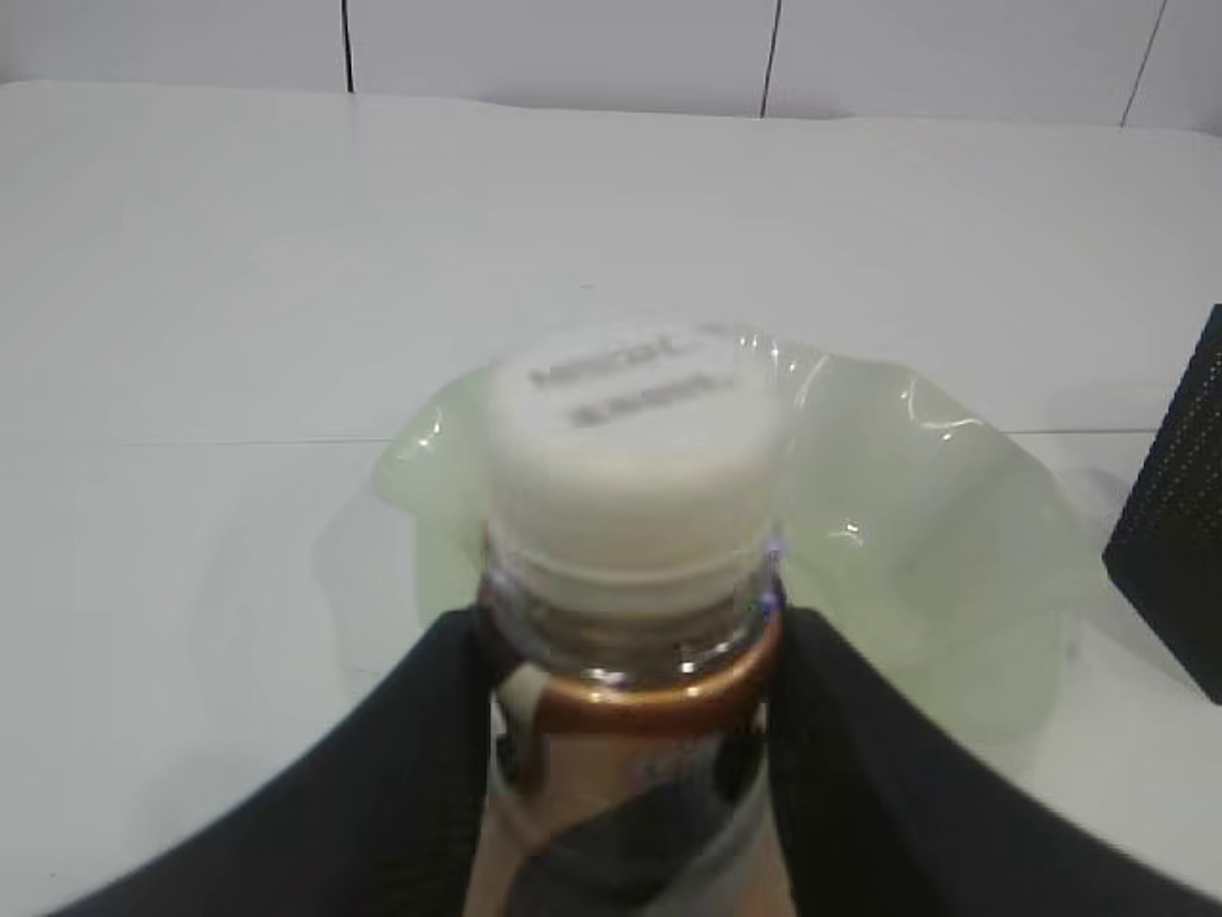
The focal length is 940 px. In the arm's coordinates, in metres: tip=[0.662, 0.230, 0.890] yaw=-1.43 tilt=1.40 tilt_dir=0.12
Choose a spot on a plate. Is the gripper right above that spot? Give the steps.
Plate: at (955, 430)
Going straight down, the gripper lands at: (630, 675)
Error right in the picture ~ 0.129 m
Error up in the picture ~ 0.205 m
Picture right, in the arm's axes = (cos(yaw), sin(yaw)) = (cos(-1.43), sin(-1.43)) = (0.140, -0.990)
Picture up, in the arm's axes = (-sin(yaw), cos(yaw)) = (0.990, 0.140)
Move = error right * picture right + error up * picture up = 0.129 * (0.140, -0.990) + 0.205 * (0.990, 0.140) = (0.221, -0.099) m
New position = tip + move = (0.662, 0.230) + (0.221, -0.099) = (0.883, 0.131) m
Distance to move = sqrt(0.221**2 + (-0.099)**2) = 0.242 m
Lined up (within 0.02 m)? 0.242 >= 0.02, so no
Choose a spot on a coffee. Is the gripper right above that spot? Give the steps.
Coffee: at (634, 459)
Going straight down, the gripper lands at: (630, 675)
Error right in the picture ~ -0.005 m
Error up in the picture ~ -0.016 m, ignoring height (the point only appears above the landing spot because of the viewpoint)
Picture right, in the arm's axes = (cos(yaw), sin(yaw)) = (cos(-1.43), sin(-1.43)) = (0.140, -0.990)
Picture up, in the arm's axes = (-sin(yaw), cos(yaw)) = (0.990, 0.140)
Move = error right * picture right + error up * picture up = -0.005 * (0.140, -0.990) + (-0.016) * (0.990, 0.140) = (-0.017, 0.003) m
New position = tip + move = (0.662, 0.230) + (-0.017, 0.003) = (0.645, 0.233) m
Distance to move = sqrt((-0.017)**2 + 0.003**2) = 0.017 m
Lined up (within 0.02 m)? 0.017 < 0.02, so yes
